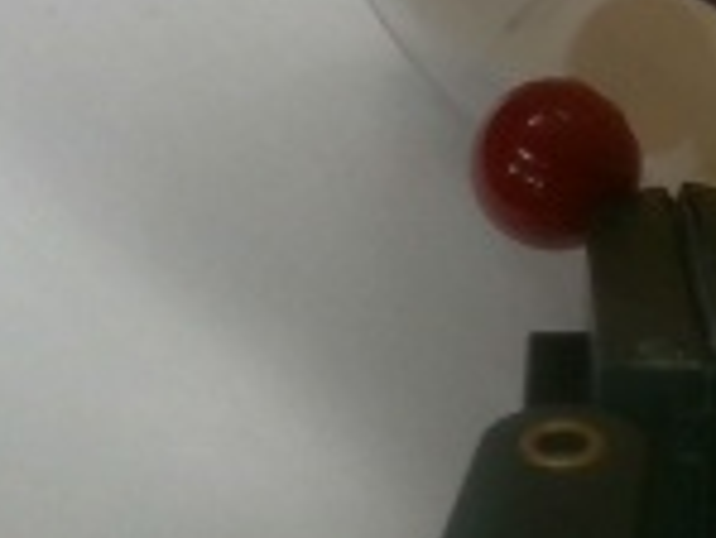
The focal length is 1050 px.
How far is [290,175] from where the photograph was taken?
0.580 feet

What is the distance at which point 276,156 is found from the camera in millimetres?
179

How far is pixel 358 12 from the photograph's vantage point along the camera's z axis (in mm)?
189

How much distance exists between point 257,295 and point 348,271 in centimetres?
1.4

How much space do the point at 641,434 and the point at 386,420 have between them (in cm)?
8.5

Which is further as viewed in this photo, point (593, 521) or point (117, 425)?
point (117, 425)

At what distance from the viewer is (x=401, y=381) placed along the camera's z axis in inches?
6.16

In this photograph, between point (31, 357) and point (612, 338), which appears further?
point (31, 357)

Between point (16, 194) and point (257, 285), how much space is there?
0.047 m

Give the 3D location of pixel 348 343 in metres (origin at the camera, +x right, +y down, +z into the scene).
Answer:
(-0.001, 0.011, 0.161)

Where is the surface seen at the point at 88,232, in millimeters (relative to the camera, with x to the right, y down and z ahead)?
(-42, -6, 181)

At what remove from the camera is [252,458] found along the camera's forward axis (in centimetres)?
15.7

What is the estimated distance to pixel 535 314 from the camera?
0.156 metres

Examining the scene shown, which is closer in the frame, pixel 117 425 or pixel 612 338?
pixel 612 338

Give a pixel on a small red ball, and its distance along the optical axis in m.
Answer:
[555, 160], 0.107 m

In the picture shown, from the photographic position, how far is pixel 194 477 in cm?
15.8

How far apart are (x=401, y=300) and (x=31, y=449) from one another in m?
0.057

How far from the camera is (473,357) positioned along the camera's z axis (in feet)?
0.508
